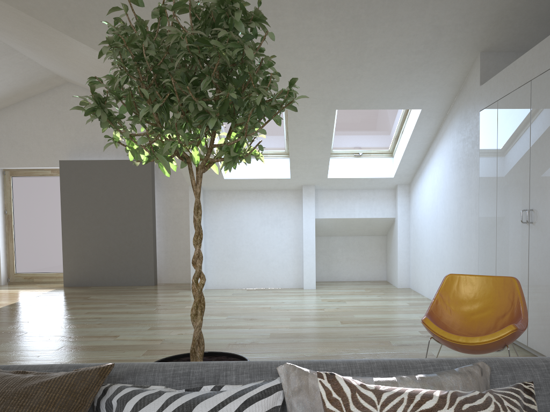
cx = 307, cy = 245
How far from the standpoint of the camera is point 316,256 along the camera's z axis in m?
8.87

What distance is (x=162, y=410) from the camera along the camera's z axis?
1245 mm

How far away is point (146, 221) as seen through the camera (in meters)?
8.46

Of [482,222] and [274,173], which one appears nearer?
[482,222]

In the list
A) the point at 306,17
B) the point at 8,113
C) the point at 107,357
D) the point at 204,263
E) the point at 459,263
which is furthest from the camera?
the point at 8,113

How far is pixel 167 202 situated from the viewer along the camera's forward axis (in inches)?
345

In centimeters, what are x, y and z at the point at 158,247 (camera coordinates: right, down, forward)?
(-276, 4, 881)

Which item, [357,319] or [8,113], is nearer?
[357,319]

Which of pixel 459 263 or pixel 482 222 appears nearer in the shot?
pixel 482 222

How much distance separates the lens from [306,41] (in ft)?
15.5

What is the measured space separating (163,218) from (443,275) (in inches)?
205

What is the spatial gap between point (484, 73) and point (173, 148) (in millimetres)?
4225

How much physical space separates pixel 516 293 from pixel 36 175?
8.72 metres

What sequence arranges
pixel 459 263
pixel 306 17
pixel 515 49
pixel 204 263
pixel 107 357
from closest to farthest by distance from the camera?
pixel 107 357, pixel 306 17, pixel 515 49, pixel 459 263, pixel 204 263

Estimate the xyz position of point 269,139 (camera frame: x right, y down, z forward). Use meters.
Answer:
(-0.57, -1.59, 7.18)

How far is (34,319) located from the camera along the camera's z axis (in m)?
5.59

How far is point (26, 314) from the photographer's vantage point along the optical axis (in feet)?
19.6

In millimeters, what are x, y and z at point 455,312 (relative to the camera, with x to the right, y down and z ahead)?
(1078, 491, 3491)

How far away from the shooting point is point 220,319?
18.1 feet

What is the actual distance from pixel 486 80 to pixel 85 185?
6.78 meters

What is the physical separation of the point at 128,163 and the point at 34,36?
3189 millimetres

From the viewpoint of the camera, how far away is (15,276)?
29.4ft

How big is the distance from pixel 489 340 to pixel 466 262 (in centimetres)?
257
